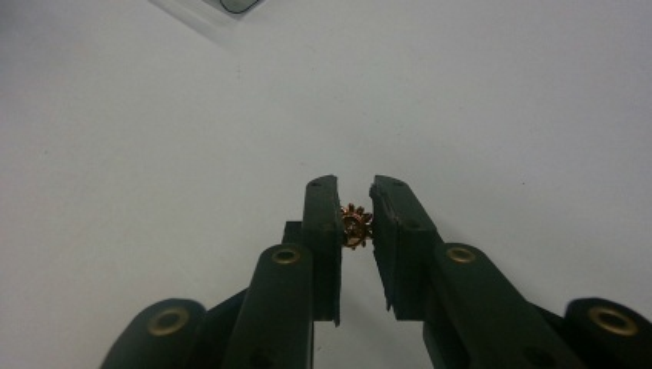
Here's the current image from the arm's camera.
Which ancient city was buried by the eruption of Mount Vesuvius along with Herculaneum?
Pompeii
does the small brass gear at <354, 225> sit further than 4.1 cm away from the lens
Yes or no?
Yes.
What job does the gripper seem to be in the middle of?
Grasping a small gear-like part
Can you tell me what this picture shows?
A dark two-fingered gripper has a small copper-coloured, gear-like piece between its fingertips above a plain pale surface.
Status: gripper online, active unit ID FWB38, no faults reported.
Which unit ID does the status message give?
The active unit ID is FWB38.
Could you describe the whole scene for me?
Two dark gripper fingers with brass-coloured pivots reach in from the bottom of the view, with a tiny toothed metallic piece between their tips. Beneath them is a plain, pale grey-white surface that is mostly empty. Part of another object is just visible at the top edge.
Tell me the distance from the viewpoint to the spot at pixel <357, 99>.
~18.8 cm.
